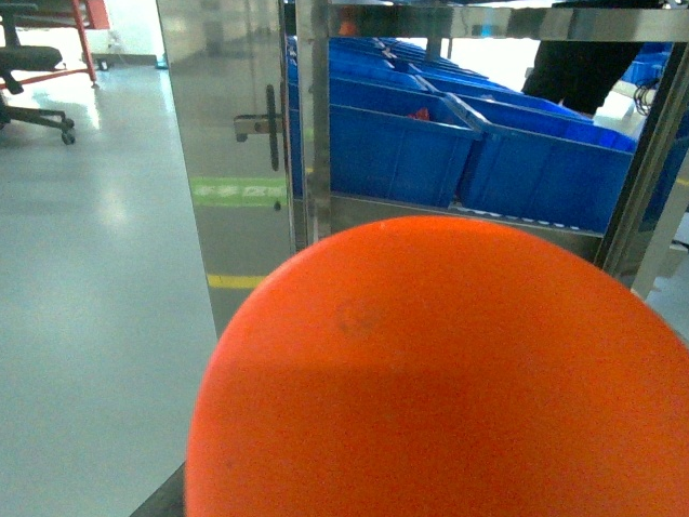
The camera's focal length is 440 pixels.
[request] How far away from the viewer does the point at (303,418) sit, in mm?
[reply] 63 millimetres
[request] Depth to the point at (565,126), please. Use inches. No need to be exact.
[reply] 45 inches
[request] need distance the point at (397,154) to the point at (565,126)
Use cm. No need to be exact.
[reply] 59 centimetres
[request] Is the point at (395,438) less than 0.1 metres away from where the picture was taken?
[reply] yes
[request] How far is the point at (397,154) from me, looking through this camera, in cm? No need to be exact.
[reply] 82 centimetres
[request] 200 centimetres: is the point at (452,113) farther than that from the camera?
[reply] no
